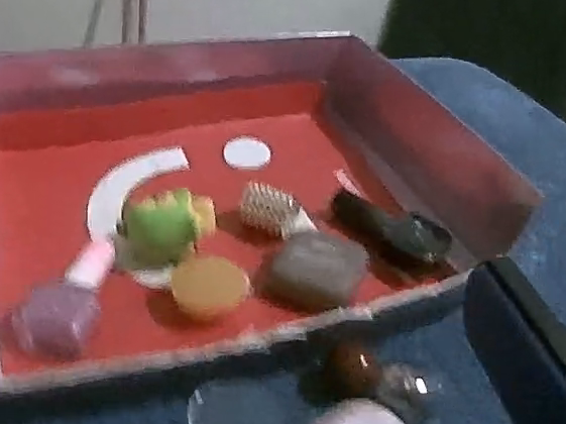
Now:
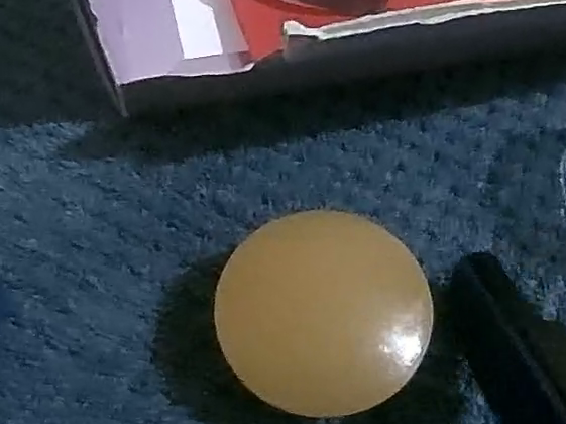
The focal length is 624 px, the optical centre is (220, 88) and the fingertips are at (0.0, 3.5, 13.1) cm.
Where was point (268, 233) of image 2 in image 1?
out of view
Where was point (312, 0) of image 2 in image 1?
[41, 351]
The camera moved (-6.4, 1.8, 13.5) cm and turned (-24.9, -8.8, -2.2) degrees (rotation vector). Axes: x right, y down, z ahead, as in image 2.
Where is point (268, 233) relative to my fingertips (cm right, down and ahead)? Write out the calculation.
Same point in image 1: out of view, so can't triangulate
Depth ≈ 10.8 cm
Right of the camera = (x - centre x) * depth / focal length = (268 - 220) * 10.8 / 624 = 0.8 cm
Down from the camera = (y - centre y) * depth / focal length = (233 - 88) * 10.8 / 624 = 2.5 cm
Offset = (right, down, depth) - fingertips = (0.8, 2.5, 10.8) - (0.0, 3.5, 13.1) = (0.8, -1.0, -2.3) cm
Is that point where the fingertips would close? maybe
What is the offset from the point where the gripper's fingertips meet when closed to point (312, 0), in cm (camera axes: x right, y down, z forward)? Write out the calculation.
Same point in image 1: (41, 351)
Lens distortion: too large to triangulate
Depth ≈ 15.6 cm
Right of the camera = (x - centre x) * depth / focal length = (312 - 220) * 15.6 / 624 = 2.3 cm
Down from the camera = (y - centre y) * depth / focal length = (0 - 88) * 15.6 / 624 = -2.2 cm
Offset = (right, down, depth) - fingertips = (2.3, -2.2, 15.6) - (0.0, 3.5, 13.1) = (2.3, -5.7, 2.5) cm
Is that point where the fingertips would close? no
